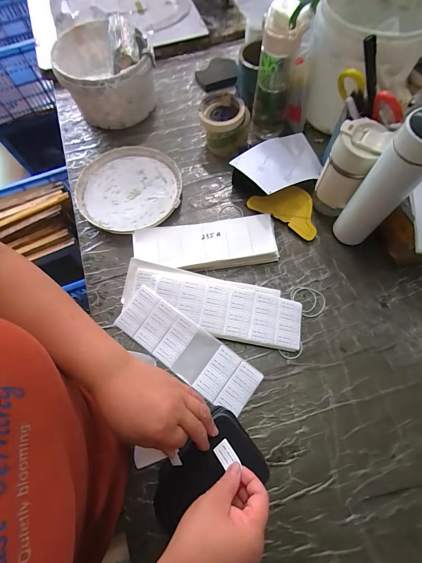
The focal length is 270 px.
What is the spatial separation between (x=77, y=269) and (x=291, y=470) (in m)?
0.782

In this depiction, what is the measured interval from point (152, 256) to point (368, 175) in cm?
36.9

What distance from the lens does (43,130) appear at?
1.362m

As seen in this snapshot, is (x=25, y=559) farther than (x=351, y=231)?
No

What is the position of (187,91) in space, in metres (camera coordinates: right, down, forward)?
(-0.058, -0.474, 0.688)

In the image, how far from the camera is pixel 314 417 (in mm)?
408

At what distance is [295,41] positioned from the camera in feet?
1.487

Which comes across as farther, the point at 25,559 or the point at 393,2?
the point at 393,2

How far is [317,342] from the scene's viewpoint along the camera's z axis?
45.0 centimetres

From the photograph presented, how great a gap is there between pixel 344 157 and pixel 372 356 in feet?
1.055

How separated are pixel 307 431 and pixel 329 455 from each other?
1.65 inches

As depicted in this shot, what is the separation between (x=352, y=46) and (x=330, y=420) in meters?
0.607

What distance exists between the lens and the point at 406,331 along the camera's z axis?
449 mm

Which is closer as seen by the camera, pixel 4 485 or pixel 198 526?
pixel 4 485

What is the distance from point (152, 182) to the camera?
0.581 meters

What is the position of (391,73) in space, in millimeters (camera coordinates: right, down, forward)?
(313, -359, 474)

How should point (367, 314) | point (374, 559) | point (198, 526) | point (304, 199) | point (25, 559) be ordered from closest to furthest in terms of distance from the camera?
point (25, 559), point (198, 526), point (374, 559), point (367, 314), point (304, 199)

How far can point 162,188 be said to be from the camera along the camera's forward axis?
1.885 ft

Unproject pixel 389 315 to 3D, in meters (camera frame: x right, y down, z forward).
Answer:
(0.306, 0.059, 0.460)

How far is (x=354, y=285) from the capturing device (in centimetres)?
48.5

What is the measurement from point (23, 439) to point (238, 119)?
23.12 inches

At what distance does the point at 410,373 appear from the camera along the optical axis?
1.390 feet

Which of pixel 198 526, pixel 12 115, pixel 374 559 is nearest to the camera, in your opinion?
pixel 198 526
